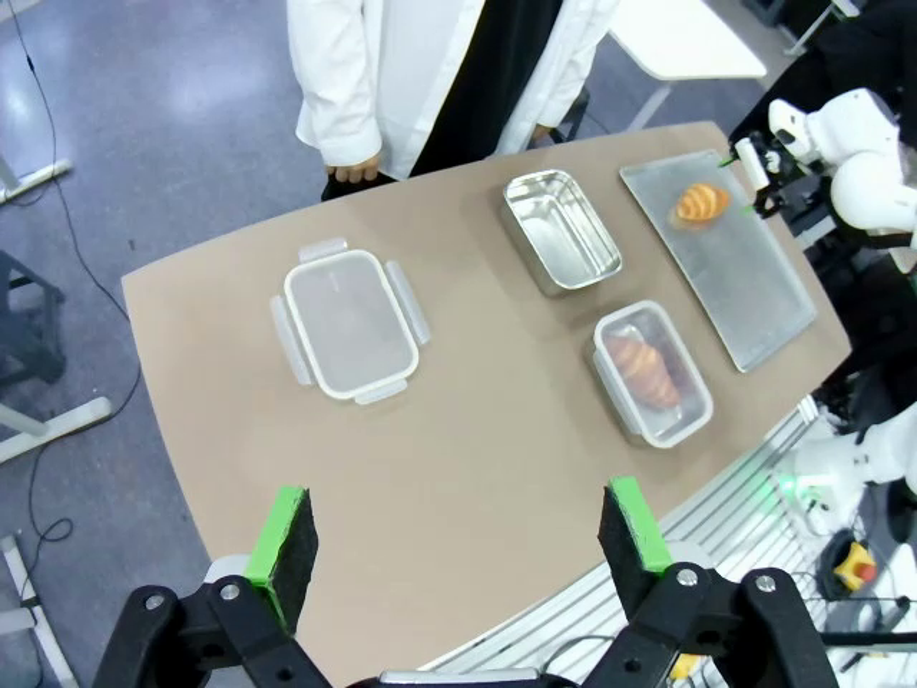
> Sweeping your eyes across this photo in one direction, from which side, right or left, should you start so that the lid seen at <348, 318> is seen before the croissant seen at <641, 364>?
left
> Which side should I shove the croissant from, right or left, so it slides out of the frame across the closer side edge?
left
> Would you be wrong to say the tray seen at <750, 290> is in neither the centre nor the right of the picture?
yes
